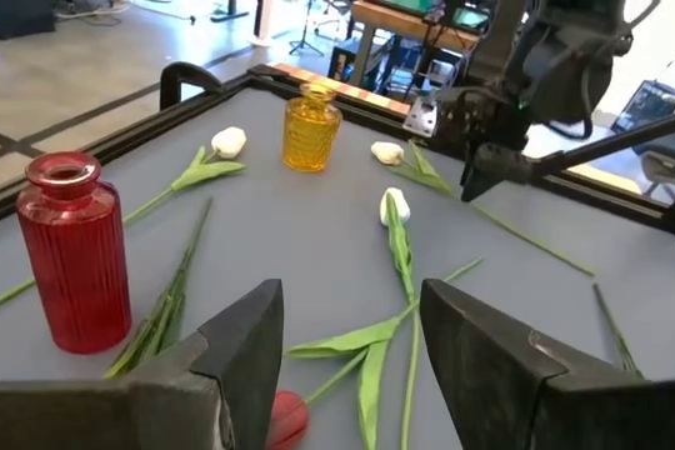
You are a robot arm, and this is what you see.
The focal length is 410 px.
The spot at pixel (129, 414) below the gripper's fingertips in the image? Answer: yes
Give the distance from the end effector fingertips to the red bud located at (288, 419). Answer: approx. 17.0 cm
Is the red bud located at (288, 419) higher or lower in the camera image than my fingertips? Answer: lower
